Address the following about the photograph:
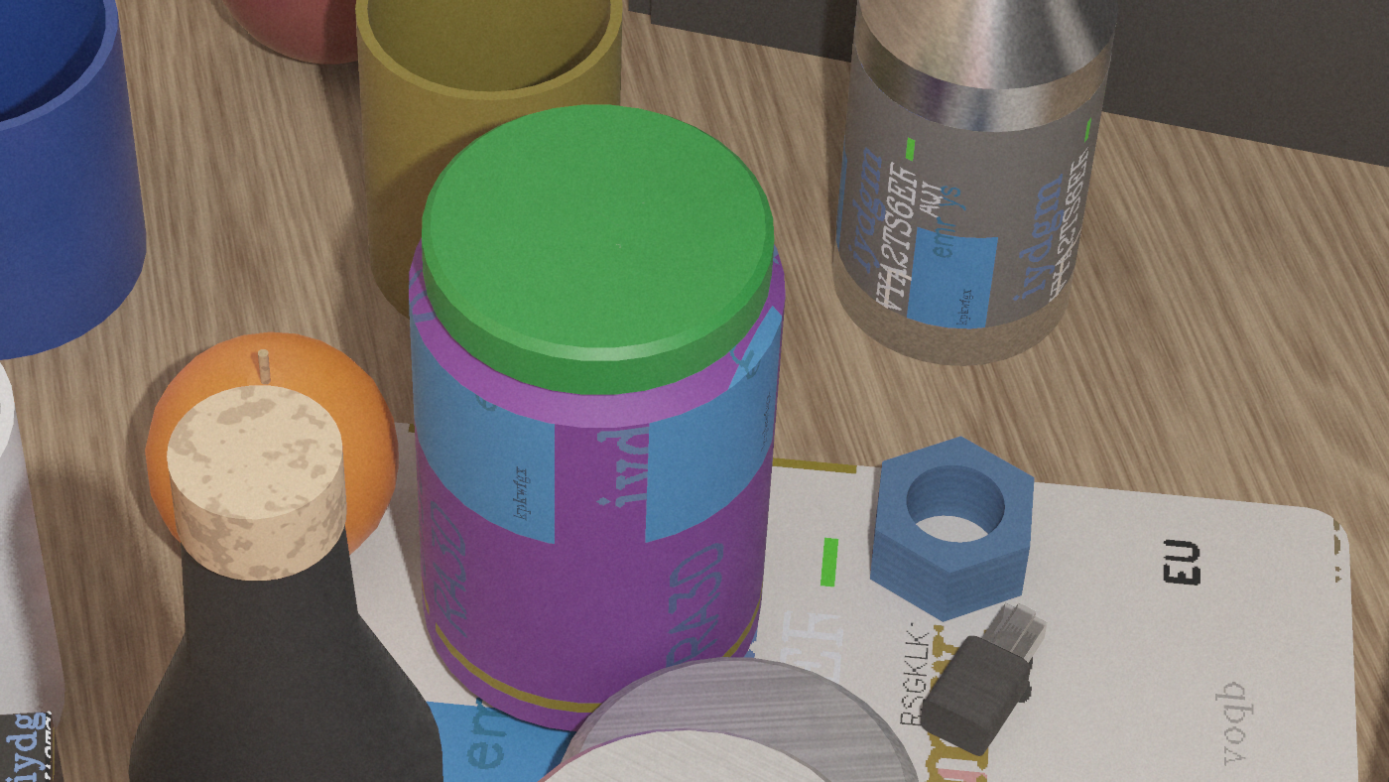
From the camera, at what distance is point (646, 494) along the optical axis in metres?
0.761

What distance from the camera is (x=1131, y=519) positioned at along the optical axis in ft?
2.899

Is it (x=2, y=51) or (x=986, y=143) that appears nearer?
(x=986, y=143)

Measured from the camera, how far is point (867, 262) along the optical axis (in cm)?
90.4

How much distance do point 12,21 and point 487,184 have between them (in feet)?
0.706

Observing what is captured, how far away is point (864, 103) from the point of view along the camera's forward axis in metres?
0.869

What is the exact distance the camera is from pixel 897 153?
86.7cm

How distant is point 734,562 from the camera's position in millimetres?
804

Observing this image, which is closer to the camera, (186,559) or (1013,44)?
(186,559)

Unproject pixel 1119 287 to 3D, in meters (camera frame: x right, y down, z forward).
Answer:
(0.116, -0.028, 0.937)

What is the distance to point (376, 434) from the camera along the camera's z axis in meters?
0.837

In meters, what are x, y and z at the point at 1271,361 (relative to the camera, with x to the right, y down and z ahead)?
(0.155, -0.008, 0.921)

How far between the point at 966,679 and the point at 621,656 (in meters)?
0.088

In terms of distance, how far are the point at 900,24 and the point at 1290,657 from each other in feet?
0.607

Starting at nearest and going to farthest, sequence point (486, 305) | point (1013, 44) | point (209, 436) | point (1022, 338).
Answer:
point (209, 436), point (486, 305), point (1013, 44), point (1022, 338)

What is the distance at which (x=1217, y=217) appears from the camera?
955mm

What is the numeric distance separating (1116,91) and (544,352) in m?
0.297
